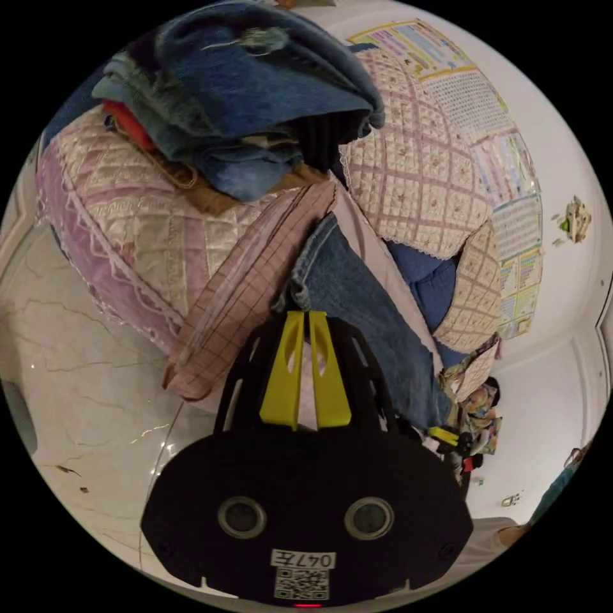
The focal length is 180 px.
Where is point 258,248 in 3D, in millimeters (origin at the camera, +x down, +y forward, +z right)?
(-89, 233, -68)

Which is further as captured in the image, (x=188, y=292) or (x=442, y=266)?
(x=442, y=266)

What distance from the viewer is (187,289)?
0.174 meters

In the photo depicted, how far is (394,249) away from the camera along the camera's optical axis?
785 millimetres

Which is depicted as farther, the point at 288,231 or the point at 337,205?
the point at 337,205

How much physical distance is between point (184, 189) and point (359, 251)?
0.429m

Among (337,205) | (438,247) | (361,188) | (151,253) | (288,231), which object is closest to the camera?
(151,253)

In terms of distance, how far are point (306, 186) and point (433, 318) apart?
111.1cm

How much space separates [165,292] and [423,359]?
831mm

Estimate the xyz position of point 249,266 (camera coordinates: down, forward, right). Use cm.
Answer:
(-5.9, 21.8, -7.4)

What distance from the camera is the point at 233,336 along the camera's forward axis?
0.193 meters

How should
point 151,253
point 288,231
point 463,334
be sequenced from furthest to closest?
1. point 463,334
2. point 288,231
3. point 151,253

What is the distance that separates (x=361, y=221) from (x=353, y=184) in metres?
0.204

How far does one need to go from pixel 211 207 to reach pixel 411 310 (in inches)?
35.11

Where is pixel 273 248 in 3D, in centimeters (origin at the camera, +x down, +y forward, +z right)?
(-9.1, 24.3, -4.9)

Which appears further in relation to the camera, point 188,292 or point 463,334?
point 463,334

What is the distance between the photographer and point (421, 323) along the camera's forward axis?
956mm

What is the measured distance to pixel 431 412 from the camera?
65.8 centimetres

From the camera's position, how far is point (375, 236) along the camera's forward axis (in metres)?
0.702

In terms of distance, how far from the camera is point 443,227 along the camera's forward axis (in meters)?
0.664

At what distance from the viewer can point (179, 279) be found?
169 millimetres

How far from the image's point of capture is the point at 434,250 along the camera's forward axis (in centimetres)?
73.6

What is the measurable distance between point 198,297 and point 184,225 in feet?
0.301
